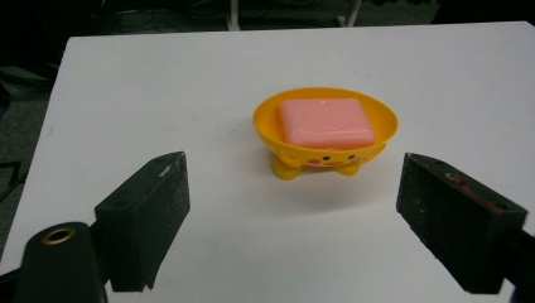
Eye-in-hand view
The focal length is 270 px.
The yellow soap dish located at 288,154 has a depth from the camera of 21.7 centimetres.
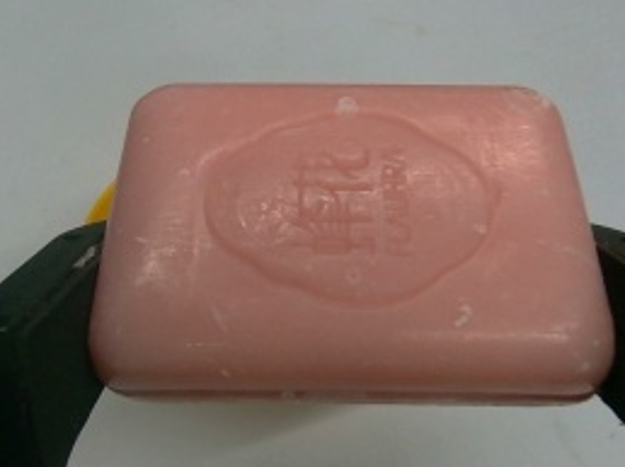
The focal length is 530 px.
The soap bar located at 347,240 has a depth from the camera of 7.7 centimetres.
